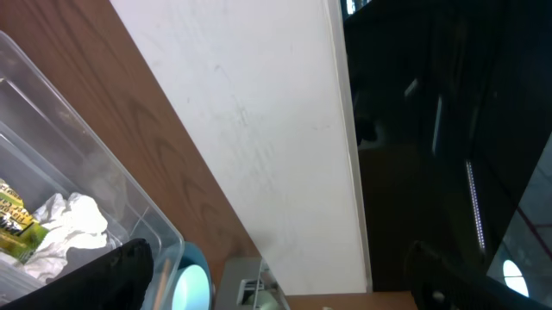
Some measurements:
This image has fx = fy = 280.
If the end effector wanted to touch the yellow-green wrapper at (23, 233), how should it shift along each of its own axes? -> Left by 255 mm, down by 121 mm, forward by 144 mm.
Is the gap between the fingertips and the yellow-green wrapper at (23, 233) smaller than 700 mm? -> Yes.
